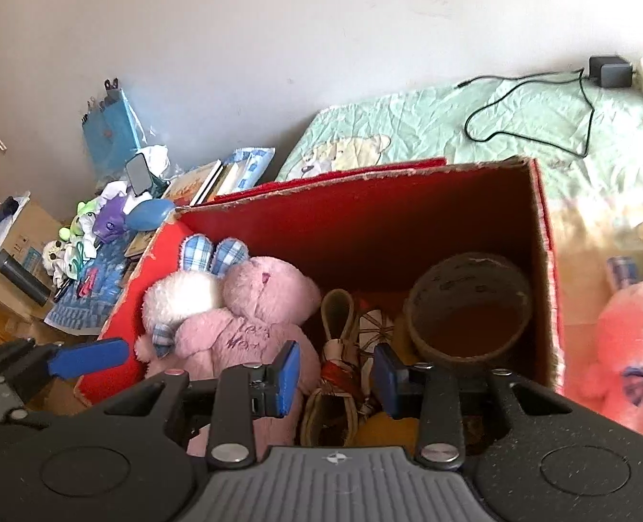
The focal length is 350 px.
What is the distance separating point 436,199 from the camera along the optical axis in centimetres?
20.8

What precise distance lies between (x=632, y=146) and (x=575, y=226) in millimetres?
160

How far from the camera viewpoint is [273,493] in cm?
4.7

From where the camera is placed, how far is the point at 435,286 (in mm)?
240

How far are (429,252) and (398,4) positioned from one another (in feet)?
1.419

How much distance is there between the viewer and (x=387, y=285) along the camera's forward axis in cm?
28.2

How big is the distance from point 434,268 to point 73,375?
24.4 cm

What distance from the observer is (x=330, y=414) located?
0.229m

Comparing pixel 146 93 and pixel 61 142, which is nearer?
pixel 146 93

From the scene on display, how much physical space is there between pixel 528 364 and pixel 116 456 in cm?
20.8

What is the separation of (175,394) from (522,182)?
0.626ft

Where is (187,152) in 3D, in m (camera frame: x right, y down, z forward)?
(-0.336, -0.270, 0.820)

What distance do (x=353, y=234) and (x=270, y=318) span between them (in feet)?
0.273

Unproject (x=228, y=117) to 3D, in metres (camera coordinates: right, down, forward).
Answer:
(-0.202, -0.306, 0.708)

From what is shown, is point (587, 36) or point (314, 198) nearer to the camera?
point (314, 198)

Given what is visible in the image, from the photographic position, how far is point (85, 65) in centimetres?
66.1

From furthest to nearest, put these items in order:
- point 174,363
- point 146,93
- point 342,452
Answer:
1. point 146,93
2. point 174,363
3. point 342,452

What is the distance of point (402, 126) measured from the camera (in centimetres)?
48.2

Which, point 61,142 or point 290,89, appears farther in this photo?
point 61,142

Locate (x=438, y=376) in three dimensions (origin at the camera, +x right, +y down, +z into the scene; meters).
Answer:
(0.030, 0.030, 0.087)

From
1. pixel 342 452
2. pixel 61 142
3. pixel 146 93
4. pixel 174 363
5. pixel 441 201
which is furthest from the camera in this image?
pixel 61 142

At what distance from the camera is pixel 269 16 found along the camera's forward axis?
505 millimetres

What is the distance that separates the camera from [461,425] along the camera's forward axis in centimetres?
6.3
